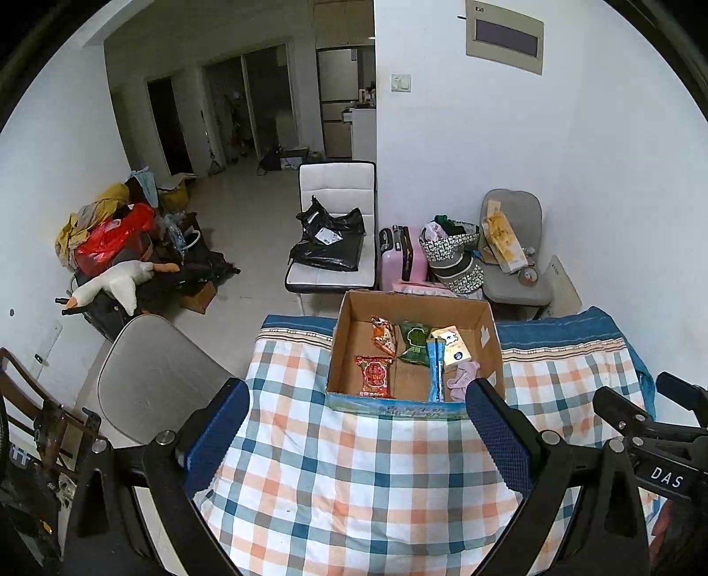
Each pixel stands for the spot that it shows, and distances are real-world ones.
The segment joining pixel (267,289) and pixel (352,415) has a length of 152.5 cm.
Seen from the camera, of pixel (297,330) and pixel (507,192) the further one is pixel (507,192).
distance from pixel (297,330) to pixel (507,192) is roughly 125.9 cm
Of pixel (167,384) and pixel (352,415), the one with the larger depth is pixel (167,384).
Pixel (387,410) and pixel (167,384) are 66.5 cm apart.
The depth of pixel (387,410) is 49.3 cm.
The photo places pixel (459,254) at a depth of 123.2 cm.
